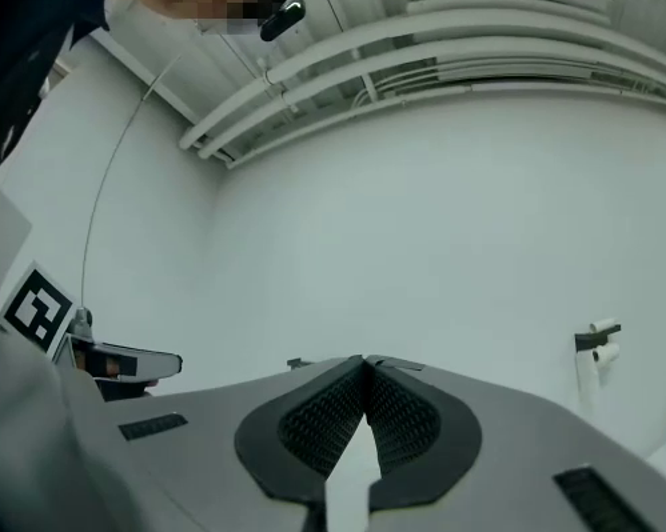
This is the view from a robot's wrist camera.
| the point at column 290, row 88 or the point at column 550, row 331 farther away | point at column 290, row 88 |
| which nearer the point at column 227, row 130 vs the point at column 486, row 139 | point at column 486, row 139 |
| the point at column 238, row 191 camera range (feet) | 5.0 |
